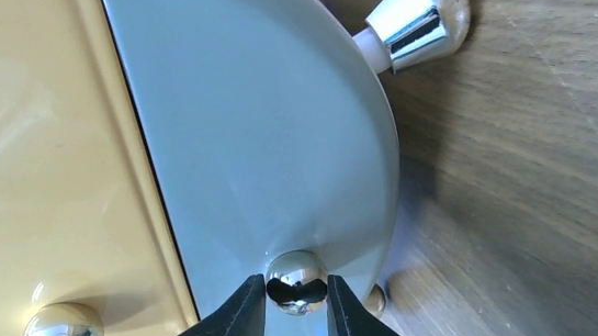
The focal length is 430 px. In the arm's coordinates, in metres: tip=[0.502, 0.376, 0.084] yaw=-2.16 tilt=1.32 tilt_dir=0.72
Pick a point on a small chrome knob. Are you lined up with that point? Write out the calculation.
Small chrome knob: pixel (66, 332)
Spot straight below the gripper: (454, 253)
Gap right in the image ≈ -0.005 m
Gap up in the image ≈ -0.007 m
Image right, in the arm's axes = (cos(yaw), sin(yaw)) = (cos(-2.16), sin(-2.16)) = (-0.556, -0.831)
Image up, in the arm's axes = (-sin(yaw), cos(yaw)) = (0.831, -0.556)
Move = gap right × image right + gap up × image up = -0.005 × (-0.556, -0.831) + (-0.007) × (0.831, -0.556) = (-0.003, 0.008) m
Goal = tip + move = (0.502, 0.376) + (-0.003, 0.008) = (0.499, 0.384) m
Length of the move = √((-0.003)² + 0.008²) = 0.009 m
Lined up (within 0.02 m)? 0.009 < 0.02, so yes
